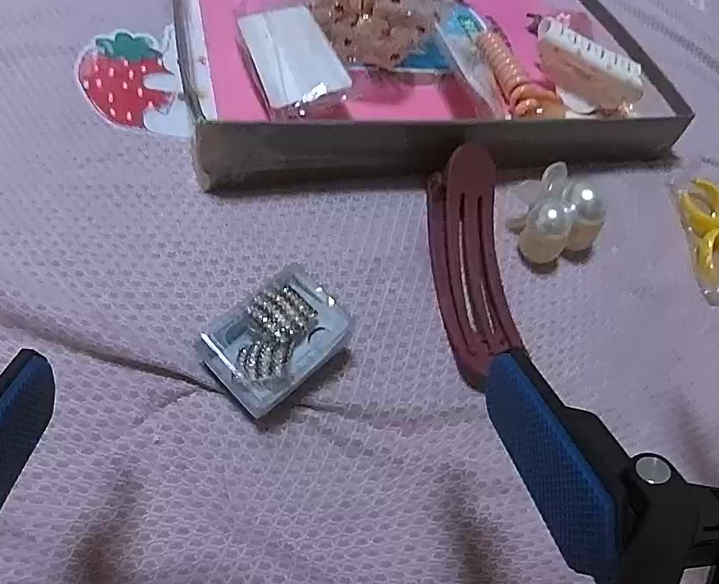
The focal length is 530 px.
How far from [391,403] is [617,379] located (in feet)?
0.350

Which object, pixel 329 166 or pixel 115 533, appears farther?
pixel 329 166

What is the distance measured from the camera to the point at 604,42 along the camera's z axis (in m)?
0.339

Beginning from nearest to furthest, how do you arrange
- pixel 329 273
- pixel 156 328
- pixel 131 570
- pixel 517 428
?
1. pixel 517 428
2. pixel 131 570
3. pixel 156 328
4. pixel 329 273

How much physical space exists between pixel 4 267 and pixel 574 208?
0.235m

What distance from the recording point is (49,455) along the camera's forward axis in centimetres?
14.5

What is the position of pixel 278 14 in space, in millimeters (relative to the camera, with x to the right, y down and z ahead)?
(-39, -144, 250)

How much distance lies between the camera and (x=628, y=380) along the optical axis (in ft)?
0.711

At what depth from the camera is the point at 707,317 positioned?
9.76 inches

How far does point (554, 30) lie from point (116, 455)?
31.4 centimetres

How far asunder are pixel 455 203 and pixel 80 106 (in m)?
0.179

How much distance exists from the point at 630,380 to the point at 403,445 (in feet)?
0.370

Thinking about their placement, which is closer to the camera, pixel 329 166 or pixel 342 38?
pixel 329 166

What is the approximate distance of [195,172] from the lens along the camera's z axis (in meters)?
0.212

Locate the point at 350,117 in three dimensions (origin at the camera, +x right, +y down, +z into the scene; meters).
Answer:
(-0.003, -0.086, 0.254)

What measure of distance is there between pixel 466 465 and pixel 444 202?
109 mm

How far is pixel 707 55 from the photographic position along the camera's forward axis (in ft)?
1.358

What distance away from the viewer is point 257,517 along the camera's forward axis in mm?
156

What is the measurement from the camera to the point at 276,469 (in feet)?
0.544

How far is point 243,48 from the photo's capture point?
0.860 ft

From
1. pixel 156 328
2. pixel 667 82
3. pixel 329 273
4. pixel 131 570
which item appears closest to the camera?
pixel 131 570

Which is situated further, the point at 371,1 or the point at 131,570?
the point at 371,1

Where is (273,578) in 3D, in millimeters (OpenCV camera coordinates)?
(-22, 89, 146)
